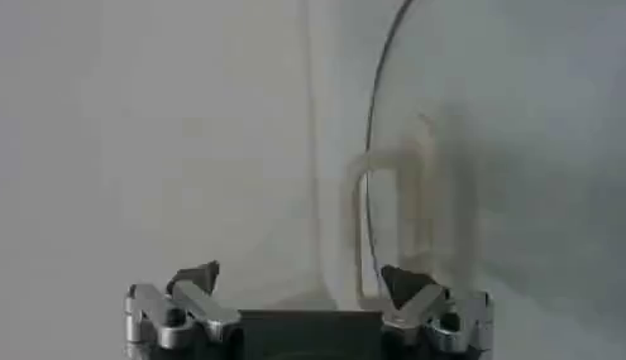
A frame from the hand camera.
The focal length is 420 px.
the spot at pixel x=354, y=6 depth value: 38.0 centimeters
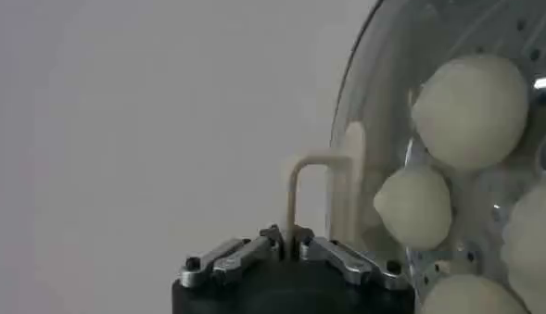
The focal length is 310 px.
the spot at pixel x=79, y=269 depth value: 51.3 centimeters
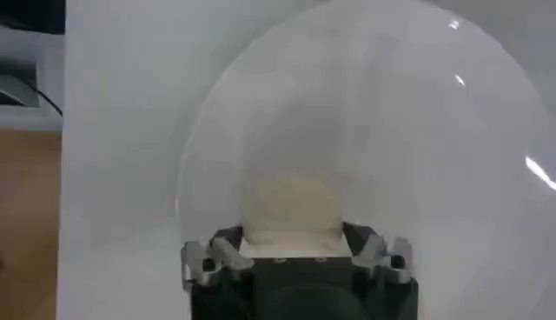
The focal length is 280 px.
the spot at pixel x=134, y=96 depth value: 21.1 centimeters
